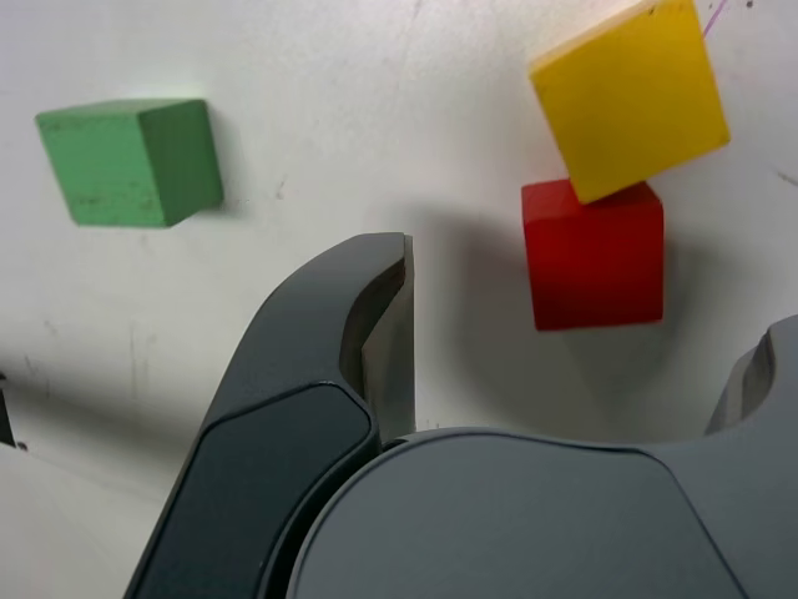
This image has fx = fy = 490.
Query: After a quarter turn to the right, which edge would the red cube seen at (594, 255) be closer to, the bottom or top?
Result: bottom
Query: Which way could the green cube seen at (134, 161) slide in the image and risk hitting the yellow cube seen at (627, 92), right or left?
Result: right
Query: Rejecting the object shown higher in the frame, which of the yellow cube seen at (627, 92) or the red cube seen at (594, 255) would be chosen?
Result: the red cube
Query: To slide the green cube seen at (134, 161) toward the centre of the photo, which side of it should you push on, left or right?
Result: left
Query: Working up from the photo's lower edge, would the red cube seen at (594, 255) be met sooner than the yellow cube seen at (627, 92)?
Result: yes
